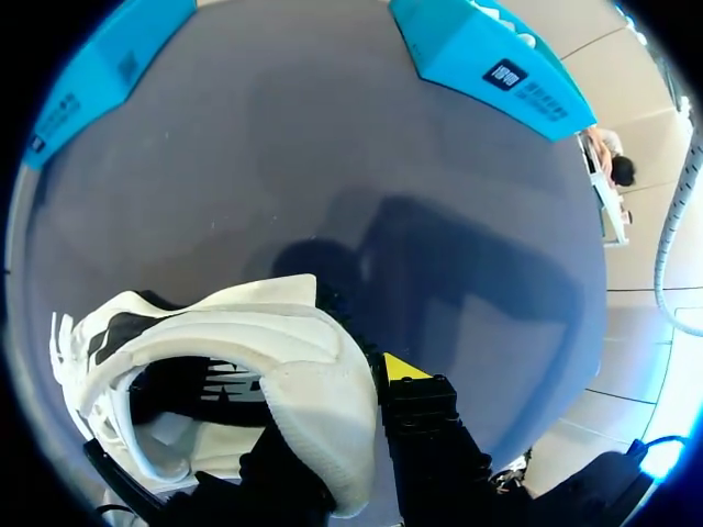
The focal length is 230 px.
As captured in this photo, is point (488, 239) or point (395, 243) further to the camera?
point (488, 239)

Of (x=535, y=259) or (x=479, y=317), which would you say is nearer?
(x=479, y=317)

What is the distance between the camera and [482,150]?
0.243 metres

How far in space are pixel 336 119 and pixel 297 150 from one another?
0.176ft

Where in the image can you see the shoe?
(298,329)

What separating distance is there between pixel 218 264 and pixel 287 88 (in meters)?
0.187

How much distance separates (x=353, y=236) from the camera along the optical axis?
0.188 m

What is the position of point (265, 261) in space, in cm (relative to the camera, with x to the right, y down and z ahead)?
(-7.8, -0.7, 16.7)

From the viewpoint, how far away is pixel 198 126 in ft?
0.479

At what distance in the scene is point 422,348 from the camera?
203 mm

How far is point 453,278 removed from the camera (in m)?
0.216

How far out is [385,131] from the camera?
0.663ft

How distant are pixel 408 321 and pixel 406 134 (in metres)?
0.188

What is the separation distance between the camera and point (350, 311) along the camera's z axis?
0.186 metres

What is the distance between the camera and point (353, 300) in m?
0.186

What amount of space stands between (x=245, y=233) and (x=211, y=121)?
128 millimetres

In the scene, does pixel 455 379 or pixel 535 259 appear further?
pixel 535 259

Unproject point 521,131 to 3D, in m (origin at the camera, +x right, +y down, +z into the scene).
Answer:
(0.272, -0.245, 0.284)
